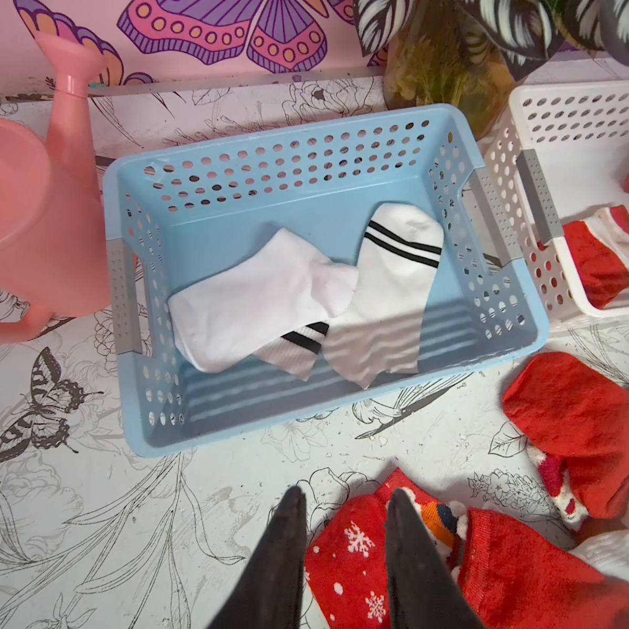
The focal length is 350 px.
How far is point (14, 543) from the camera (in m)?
0.26
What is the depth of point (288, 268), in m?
0.33
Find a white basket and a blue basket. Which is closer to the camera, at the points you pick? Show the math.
White basket: at (590, 127), depth: about 38.2 cm
Blue basket: at (199, 202), depth: about 33.0 cm
Compare the depths: 33.0 < 38.2
Closer: blue basket
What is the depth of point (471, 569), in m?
0.24
